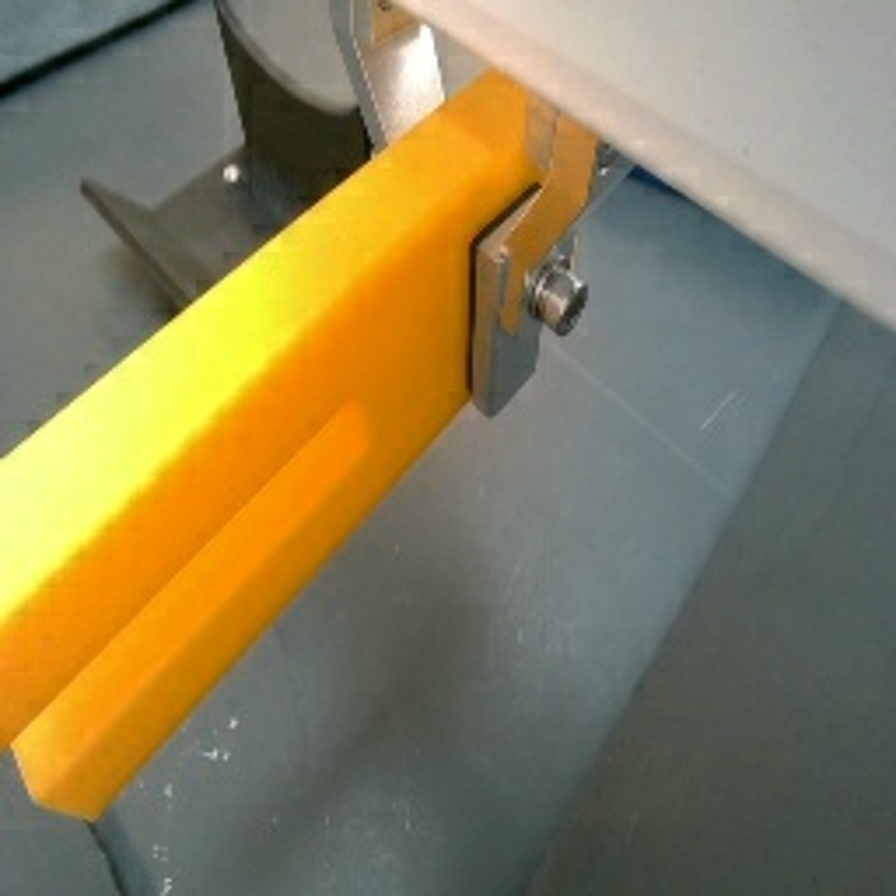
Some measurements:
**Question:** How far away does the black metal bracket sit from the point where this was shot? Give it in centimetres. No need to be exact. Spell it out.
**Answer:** thirty-one centimetres

